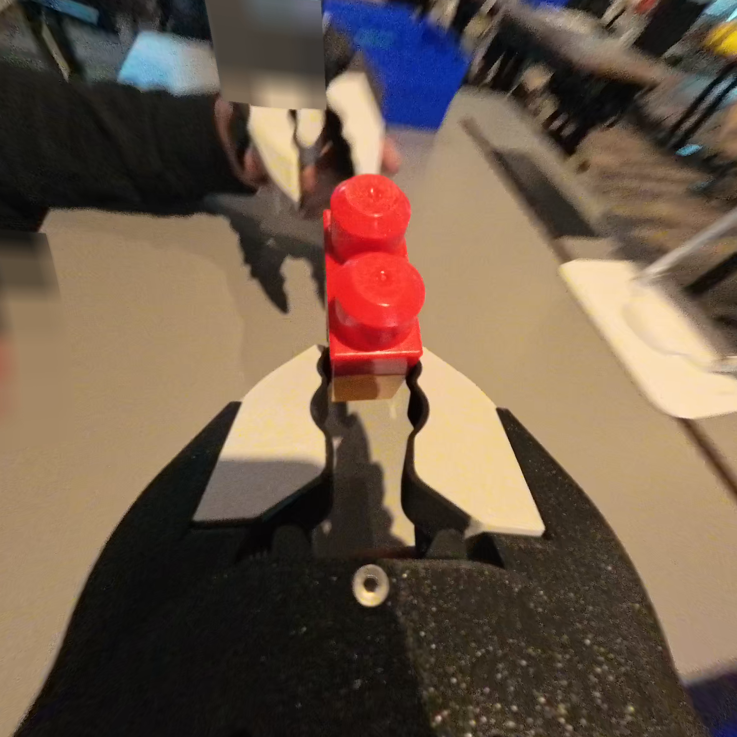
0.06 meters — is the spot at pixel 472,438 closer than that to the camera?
no
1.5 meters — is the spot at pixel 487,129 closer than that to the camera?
yes
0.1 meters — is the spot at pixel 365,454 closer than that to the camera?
no
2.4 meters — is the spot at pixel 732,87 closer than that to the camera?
no
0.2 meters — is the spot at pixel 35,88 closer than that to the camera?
no
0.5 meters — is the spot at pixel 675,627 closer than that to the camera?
yes
